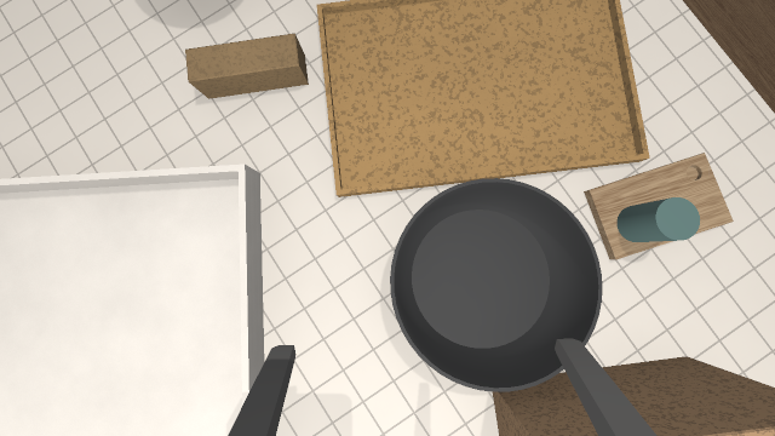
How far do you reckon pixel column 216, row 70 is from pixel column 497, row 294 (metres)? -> 0.262
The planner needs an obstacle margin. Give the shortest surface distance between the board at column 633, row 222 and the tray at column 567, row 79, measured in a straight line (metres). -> 0.008
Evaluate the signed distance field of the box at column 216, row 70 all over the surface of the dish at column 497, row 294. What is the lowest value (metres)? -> 0.136
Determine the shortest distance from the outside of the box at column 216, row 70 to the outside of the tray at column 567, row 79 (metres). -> 0.014
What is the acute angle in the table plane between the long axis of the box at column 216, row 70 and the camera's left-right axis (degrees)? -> 8
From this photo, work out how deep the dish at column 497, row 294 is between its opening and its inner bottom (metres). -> 0.041
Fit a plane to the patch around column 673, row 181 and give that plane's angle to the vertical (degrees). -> 90
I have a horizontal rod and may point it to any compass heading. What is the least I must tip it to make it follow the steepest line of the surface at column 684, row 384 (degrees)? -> 90
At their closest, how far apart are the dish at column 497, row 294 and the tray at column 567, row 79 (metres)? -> 0.012
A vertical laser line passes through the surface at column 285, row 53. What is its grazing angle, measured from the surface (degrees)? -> 90
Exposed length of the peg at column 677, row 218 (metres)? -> 0.041
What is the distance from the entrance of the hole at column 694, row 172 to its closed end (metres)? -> 0.004
